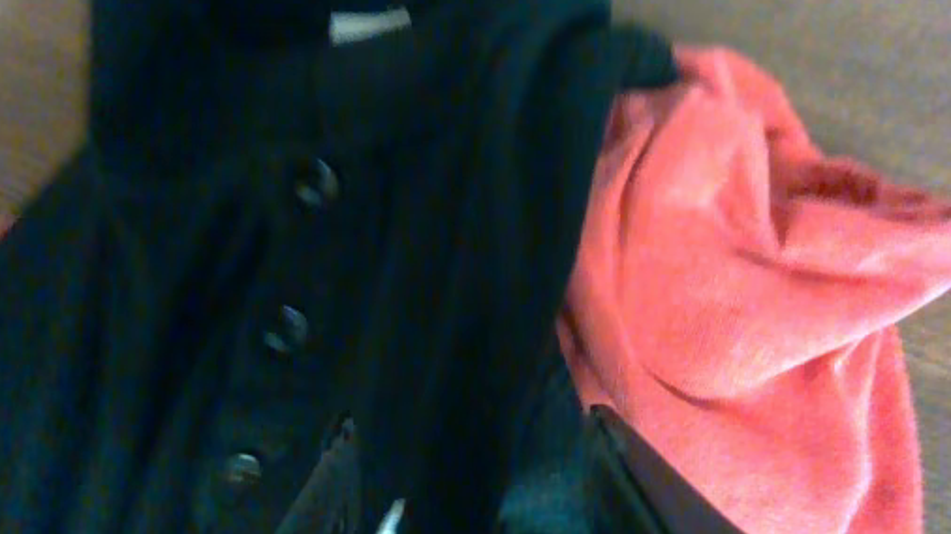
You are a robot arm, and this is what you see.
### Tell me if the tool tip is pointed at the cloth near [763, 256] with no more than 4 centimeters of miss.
No.

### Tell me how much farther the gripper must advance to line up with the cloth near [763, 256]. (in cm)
Still 5.4 centimeters.

